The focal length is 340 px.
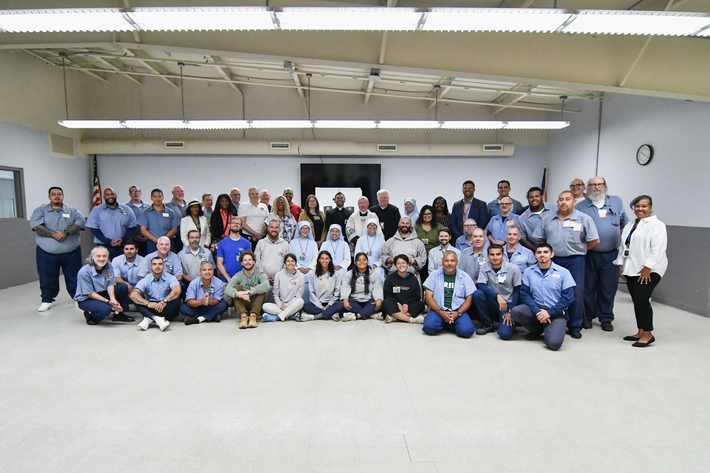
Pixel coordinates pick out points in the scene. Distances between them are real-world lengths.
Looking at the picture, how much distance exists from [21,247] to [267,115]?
5.89 m

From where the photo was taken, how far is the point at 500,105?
8355 millimetres

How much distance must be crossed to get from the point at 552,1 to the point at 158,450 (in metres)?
5.81

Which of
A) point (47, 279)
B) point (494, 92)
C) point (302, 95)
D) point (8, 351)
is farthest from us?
point (302, 95)

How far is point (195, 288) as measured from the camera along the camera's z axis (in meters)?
4.40

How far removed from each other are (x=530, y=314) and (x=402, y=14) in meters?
3.22

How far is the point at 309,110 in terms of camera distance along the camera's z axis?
8.49 metres

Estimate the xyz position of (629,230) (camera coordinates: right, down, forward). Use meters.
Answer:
(3.03, -0.07, 3.82)

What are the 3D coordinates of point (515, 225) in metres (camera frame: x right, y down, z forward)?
(2.17, -0.14, 4.67)

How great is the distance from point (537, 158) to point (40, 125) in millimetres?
11861

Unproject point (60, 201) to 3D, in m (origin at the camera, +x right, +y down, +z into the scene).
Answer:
(-4.35, -0.52, 5.06)

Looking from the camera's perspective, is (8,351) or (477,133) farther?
(477,133)

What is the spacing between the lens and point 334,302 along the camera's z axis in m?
4.69

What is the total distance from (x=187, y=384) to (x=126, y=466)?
918mm

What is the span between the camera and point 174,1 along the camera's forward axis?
3701 mm

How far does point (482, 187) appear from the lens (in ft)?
31.2

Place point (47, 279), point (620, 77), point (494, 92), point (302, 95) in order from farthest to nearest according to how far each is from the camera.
point (302, 95) → point (494, 92) → point (47, 279) → point (620, 77)

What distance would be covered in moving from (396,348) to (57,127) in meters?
9.02

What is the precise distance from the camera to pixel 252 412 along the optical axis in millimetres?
2406

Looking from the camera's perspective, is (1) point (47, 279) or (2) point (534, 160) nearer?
(1) point (47, 279)

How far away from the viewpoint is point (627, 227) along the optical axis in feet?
12.7

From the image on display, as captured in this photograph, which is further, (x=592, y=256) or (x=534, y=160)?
(x=534, y=160)

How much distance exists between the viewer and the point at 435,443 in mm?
2094
